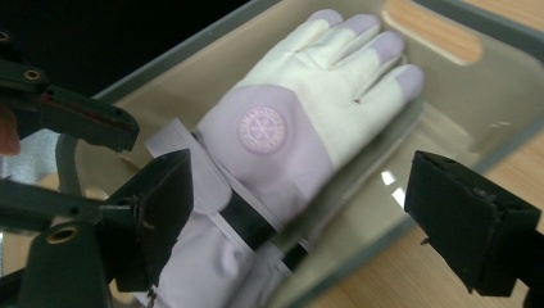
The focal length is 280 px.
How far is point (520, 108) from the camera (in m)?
0.165
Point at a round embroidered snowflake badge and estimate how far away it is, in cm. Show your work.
Location: (261, 126)
Edges: (239, 130), (285, 130)
Span in pixels = 285 - 239 = 46 px
Actual span: about 2.8 cm
Distance from the camera = focal length * actual span / span in pixels = 280 * 2.8 / 46 = 17.0 cm
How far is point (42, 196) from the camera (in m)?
0.085
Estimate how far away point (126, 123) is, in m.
0.120
